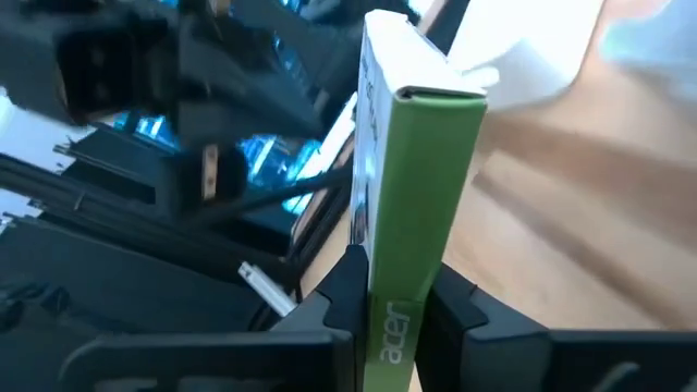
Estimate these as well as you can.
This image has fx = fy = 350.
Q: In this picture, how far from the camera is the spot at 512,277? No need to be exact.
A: 11 in.
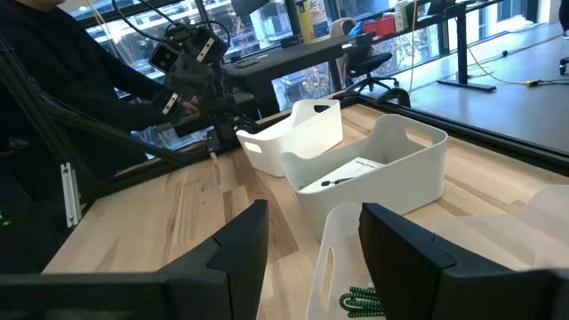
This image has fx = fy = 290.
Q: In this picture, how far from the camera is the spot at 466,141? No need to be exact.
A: 18 in.
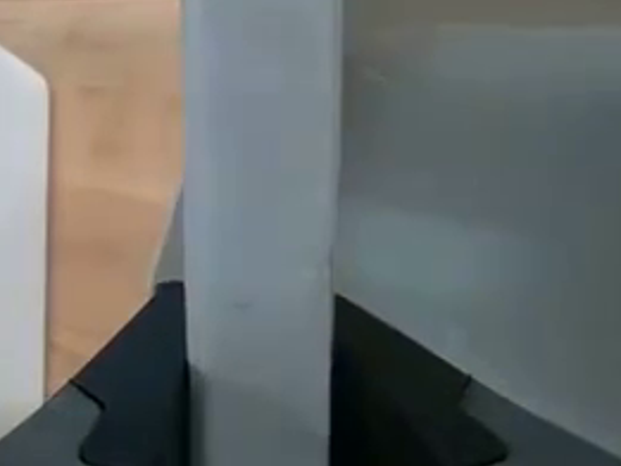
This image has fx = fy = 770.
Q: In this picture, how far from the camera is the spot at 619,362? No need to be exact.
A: 8 in.
